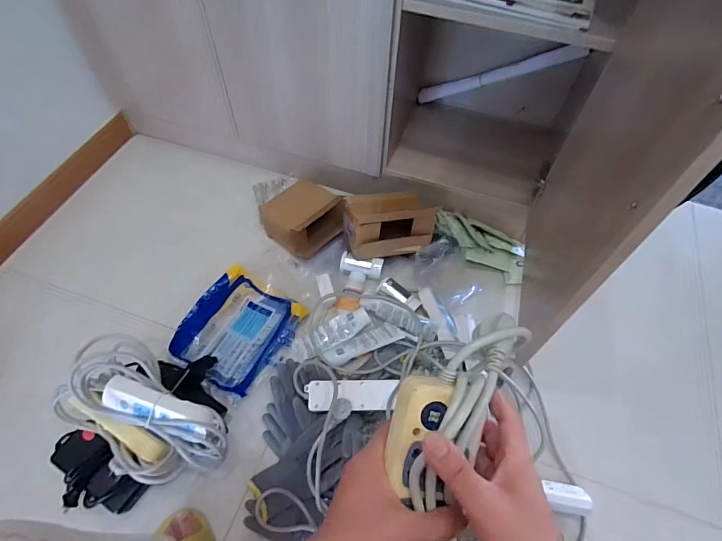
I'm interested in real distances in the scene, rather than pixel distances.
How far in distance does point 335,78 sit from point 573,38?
0.429 metres

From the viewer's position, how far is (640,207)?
438 millimetres

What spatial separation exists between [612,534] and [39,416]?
1097 millimetres

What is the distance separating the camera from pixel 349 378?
0.831m

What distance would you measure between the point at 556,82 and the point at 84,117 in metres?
1.225

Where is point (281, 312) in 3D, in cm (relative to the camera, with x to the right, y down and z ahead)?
(-17.8, 9.3, 93.2)

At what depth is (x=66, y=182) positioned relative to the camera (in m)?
1.119

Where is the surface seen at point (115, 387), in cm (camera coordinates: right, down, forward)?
(-38.2, 18.3, 65.2)

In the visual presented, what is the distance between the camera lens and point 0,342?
0.917 m

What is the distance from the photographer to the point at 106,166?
115.8 cm

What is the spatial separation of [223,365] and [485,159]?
876 mm

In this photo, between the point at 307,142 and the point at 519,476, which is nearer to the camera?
the point at 519,476

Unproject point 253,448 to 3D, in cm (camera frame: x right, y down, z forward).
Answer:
(-20.3, 33.5, 78.9)

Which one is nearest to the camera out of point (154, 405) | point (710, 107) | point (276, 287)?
point (710, 107)

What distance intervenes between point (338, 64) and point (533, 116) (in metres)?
0.574

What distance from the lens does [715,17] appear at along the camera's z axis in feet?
1.266

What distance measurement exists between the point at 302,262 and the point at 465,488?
0.778 meters

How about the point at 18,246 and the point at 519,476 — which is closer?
the point at 519,476

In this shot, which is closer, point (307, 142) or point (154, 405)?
point (154, 405)

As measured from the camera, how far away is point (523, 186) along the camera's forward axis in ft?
3.931

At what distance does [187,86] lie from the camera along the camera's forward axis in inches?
40.94

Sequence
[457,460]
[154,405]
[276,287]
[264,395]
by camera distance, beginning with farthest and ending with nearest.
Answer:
[276,287], [264,395], [154,405], [457,460]

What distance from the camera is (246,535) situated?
704mm
